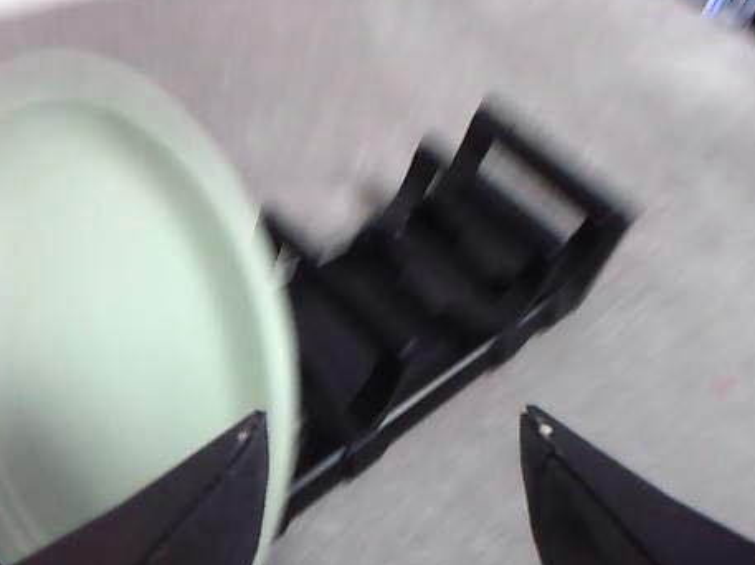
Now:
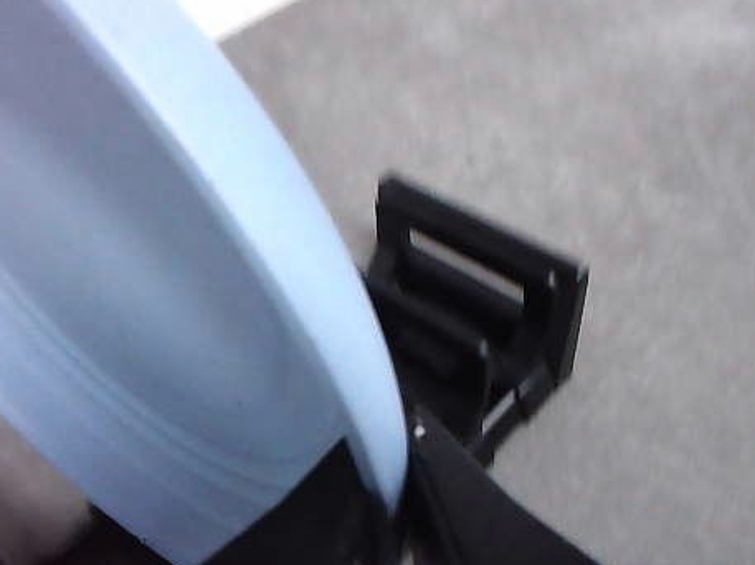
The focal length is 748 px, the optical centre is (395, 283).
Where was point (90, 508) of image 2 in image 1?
hidden
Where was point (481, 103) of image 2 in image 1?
[527, 76]
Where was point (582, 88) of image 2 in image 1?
[609, 90]
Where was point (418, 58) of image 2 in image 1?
[476, 22]
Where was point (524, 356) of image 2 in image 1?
[566, 272]
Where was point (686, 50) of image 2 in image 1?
[693, 86]
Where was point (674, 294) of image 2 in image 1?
[662, 268]
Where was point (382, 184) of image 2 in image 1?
[477, 110]
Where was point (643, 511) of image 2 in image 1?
[624, 410]
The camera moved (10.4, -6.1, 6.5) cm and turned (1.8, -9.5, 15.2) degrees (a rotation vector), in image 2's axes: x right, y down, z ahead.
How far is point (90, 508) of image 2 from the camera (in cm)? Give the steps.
In image 1: hidden, so can't triangulate
Estimated depth ~ 34.5 cm
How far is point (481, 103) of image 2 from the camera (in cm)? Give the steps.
In image 1: (527, 76)
Lens distortion: small
Corrected for the turn = (527, 76) rotated by (-1.8, 9.5, -15.2) degrees = (598, 49)
Parallax in x = 598 - 481 = 117 px
Pixels from centre = 598 - 395 = 203 px
Depth = (focal length * move right - pixels from centre * move ahead) / parallax = (748 * 10.4 - 203 * 6.5) / 117 = (7779.2 - 1319.5) / 117 = 6459.7 / 117 = 55.2 cm
